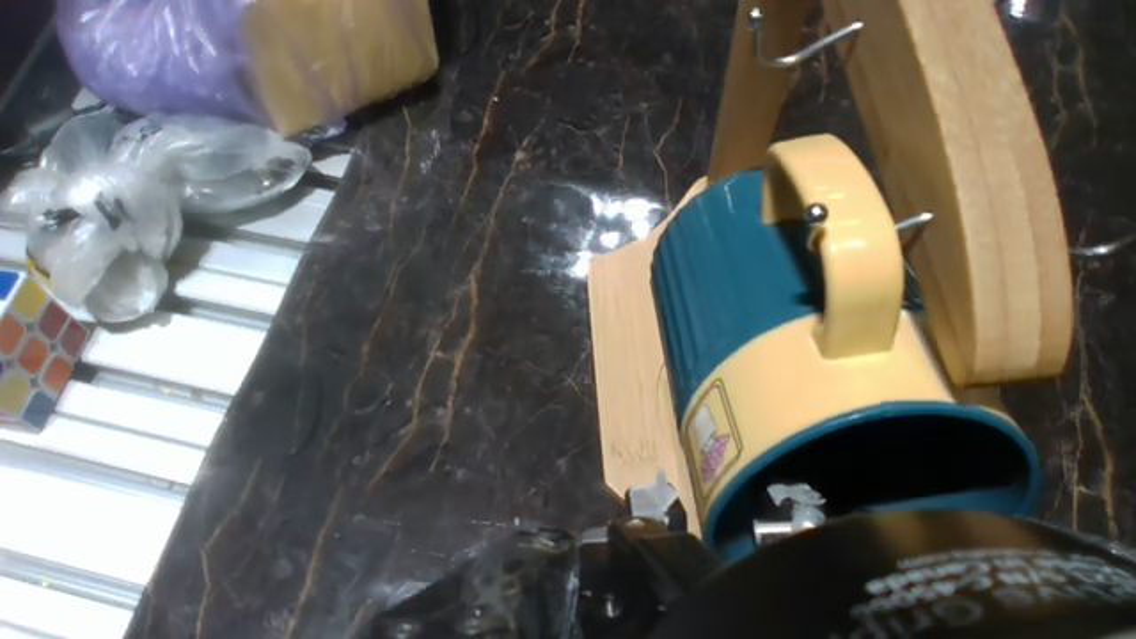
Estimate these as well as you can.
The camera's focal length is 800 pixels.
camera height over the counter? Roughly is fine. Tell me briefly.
It's 344 mm up.
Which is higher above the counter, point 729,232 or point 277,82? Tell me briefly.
Point 729,232 is higher.
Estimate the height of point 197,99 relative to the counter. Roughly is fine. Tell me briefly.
It's 53 mm up.
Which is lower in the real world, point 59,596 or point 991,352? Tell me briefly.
It's point 59,596.
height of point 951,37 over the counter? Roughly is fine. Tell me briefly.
It's 221 mm up.
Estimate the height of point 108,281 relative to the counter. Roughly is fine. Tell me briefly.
It's 26 mm up.
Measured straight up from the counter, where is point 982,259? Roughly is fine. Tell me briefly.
It's 211 mm up.
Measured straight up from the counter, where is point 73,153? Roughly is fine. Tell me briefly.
Its height is 42 mm.
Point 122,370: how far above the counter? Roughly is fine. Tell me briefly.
Its height is 0 mm.
